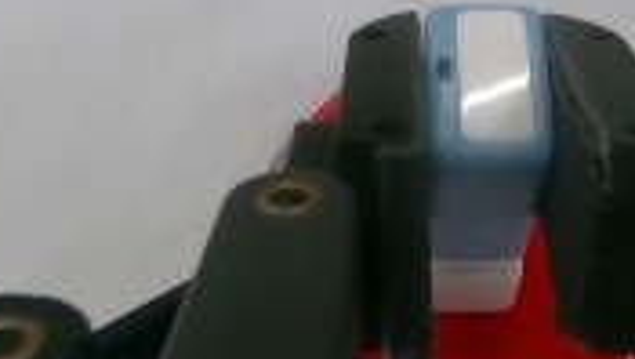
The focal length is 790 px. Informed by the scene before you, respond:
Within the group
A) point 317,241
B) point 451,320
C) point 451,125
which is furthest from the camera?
point 451,320

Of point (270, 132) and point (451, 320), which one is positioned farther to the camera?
point (270, 132)

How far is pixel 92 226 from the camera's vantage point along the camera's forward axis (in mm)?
155

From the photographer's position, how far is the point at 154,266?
151 millimetres

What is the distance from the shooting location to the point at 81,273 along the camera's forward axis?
5.92 inches

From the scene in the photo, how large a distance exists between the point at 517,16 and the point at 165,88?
8.7cm

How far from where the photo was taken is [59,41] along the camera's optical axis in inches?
6.88

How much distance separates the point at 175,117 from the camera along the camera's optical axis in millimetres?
166

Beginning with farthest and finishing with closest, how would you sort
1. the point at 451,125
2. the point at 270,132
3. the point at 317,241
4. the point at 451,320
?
1. the point at 270,132
2. the point at 451,320
3. the point at 451,125
4. the point at 317,241

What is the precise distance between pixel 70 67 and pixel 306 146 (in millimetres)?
95

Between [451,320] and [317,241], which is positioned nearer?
[317,241]

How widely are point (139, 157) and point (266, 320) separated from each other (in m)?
0.104

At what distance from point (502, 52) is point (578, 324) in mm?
36

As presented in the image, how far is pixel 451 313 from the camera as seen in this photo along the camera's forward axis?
131 mm

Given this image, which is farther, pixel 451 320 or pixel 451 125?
pixel 451 320

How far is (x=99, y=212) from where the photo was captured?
156 mm

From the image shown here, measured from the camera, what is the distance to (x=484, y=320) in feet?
0.427

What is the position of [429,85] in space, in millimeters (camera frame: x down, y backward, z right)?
(-12, -100, 15)

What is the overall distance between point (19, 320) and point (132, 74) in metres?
0.110

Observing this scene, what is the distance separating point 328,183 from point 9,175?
9.9 cm

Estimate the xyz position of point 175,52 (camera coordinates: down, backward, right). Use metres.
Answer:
(-0.027, -0.173, -0.029)

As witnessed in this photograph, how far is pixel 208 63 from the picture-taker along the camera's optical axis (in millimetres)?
172

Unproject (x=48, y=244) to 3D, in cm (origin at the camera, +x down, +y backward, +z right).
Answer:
(1.2, -15.3, -4.9)
